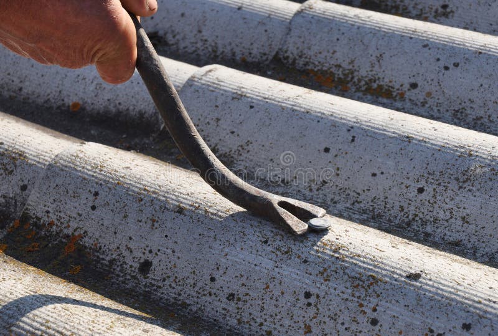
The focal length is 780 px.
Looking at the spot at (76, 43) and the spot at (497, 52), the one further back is the spot at (497, 52).
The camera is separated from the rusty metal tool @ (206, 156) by 24.1 inches.
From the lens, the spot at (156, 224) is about 23.5 inches away.
